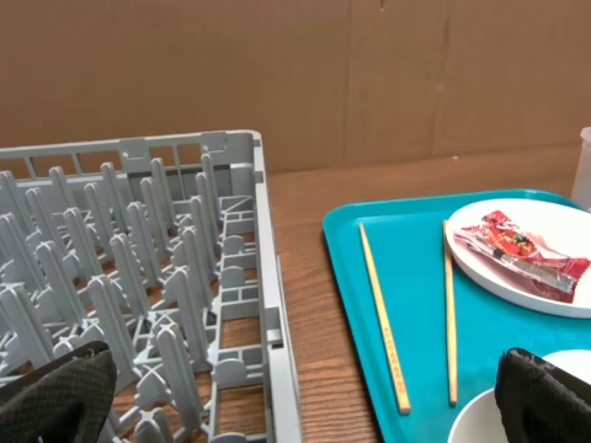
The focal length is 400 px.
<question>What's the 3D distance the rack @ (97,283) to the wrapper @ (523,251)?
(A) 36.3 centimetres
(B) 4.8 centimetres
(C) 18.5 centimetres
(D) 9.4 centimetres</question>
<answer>A</answer>
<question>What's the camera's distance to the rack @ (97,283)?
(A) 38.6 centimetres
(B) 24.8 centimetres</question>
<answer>B</answer>
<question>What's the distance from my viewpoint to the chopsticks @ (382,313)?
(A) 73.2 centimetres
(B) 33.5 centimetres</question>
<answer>B</answer>
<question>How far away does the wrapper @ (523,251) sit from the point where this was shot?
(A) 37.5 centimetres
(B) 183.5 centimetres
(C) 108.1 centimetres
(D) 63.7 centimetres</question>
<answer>A</answer>
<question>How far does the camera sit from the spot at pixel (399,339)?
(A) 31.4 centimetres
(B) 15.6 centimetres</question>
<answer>A</answer>
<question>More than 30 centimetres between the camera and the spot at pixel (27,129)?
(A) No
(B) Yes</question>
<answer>B</answer>
